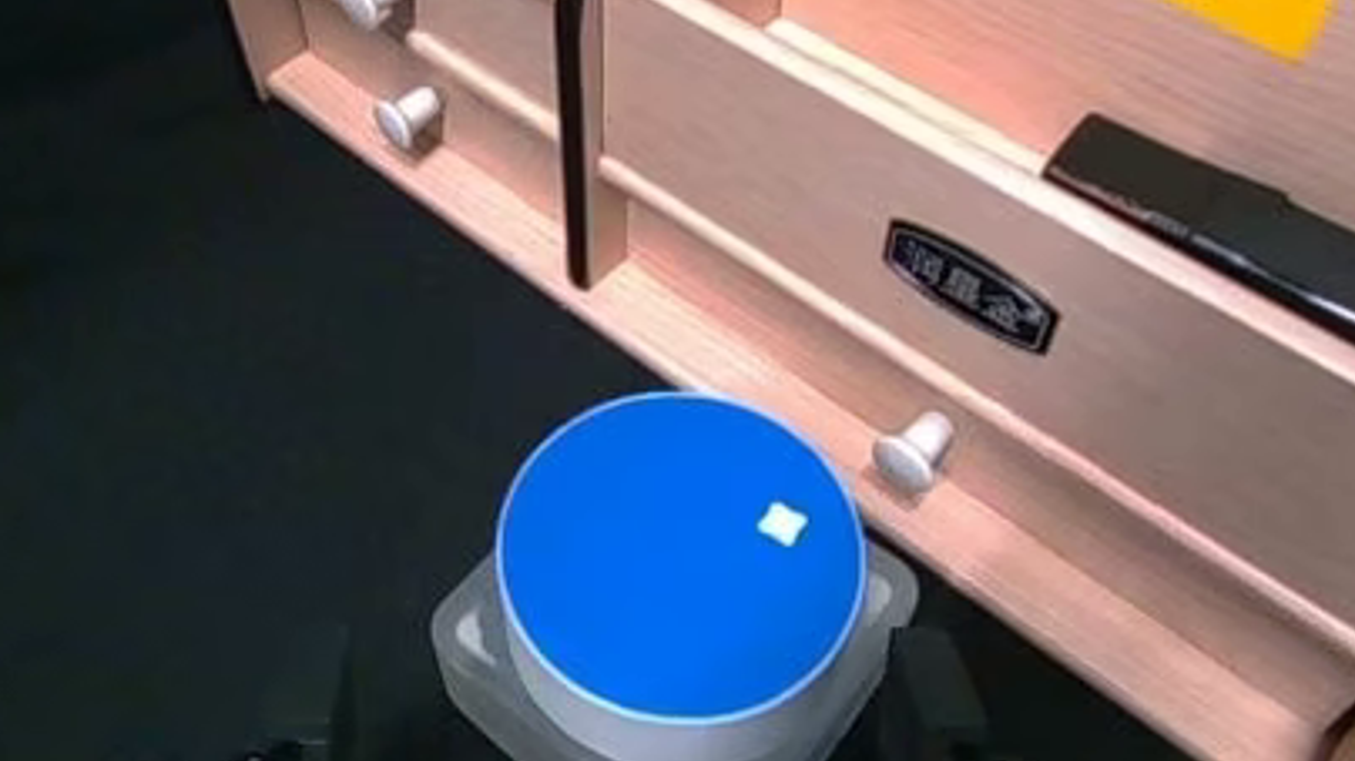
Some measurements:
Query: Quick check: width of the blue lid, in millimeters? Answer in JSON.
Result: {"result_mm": 52}
